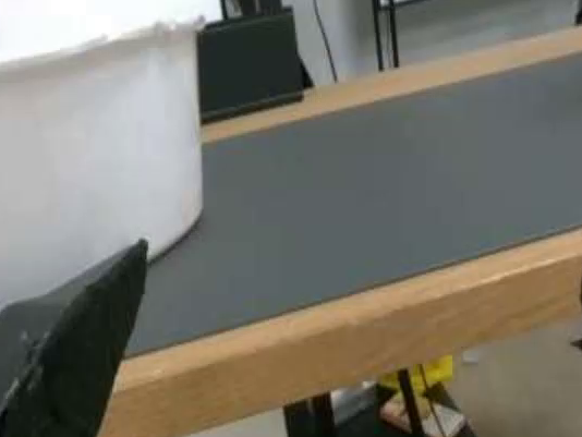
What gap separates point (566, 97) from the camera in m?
0.453

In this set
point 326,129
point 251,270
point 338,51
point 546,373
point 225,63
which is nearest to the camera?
point 251,270

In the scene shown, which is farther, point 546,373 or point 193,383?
point 546,373

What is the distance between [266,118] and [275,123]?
52mm

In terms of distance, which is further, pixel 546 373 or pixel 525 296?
pixel 546 373

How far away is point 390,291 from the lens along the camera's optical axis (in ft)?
0.779

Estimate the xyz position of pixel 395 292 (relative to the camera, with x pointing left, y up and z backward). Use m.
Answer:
(-0.047, -0.025, -0.237)

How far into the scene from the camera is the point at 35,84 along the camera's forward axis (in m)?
0.244

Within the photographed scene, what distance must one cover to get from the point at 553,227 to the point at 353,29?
289.5cm

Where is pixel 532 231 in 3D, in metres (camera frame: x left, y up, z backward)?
(-0.119, -0.005, -0.255)

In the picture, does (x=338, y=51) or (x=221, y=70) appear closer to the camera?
(x=221, y=70)

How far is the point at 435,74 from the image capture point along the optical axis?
0.717 meters

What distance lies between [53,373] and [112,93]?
0.632ft

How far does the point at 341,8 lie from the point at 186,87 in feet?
9.212

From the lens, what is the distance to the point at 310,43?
9.928 ft

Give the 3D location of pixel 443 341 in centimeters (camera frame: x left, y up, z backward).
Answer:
(-6.8, -4.1, -23.2)

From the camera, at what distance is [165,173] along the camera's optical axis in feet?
1.016

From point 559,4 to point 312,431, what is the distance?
9.442 feet

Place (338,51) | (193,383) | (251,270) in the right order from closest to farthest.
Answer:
(193,383)
(251,270)
(338,51)

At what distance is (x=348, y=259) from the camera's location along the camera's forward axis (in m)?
0.271

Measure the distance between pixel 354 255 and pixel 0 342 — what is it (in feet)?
0.645

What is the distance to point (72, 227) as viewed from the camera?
272 millimetres

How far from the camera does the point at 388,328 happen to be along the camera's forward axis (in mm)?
228
